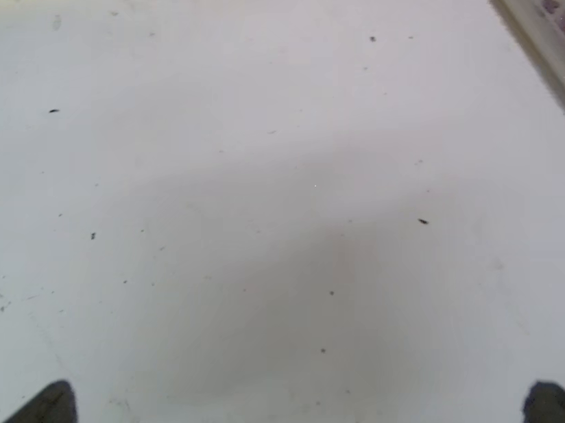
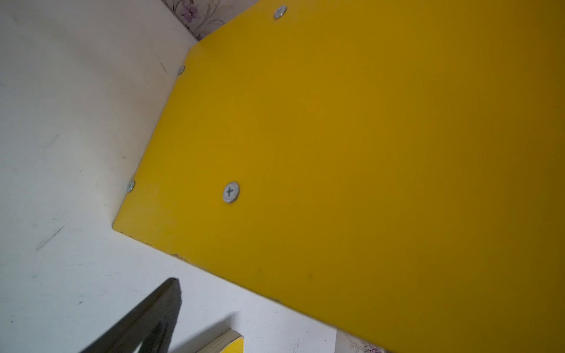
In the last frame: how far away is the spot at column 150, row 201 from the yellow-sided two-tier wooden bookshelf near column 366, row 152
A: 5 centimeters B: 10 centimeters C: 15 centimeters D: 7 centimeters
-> C: 15 centimeters
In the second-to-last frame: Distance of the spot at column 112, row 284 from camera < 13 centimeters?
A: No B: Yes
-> A: No
